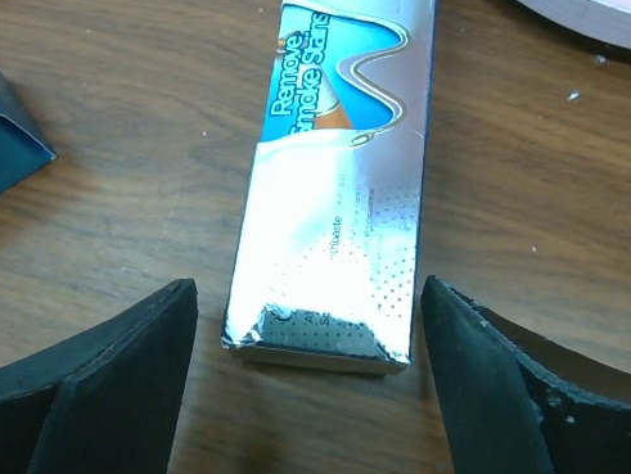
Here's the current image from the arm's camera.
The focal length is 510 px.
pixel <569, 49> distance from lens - 18.7cm
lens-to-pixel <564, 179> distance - 17.2cm
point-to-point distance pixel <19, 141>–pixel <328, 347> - 12.8cm
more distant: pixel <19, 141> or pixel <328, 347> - pixel <19, 141>
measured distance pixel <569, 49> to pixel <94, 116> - 18.1cm
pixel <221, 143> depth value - 18.4cm
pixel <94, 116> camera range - 19.0cm
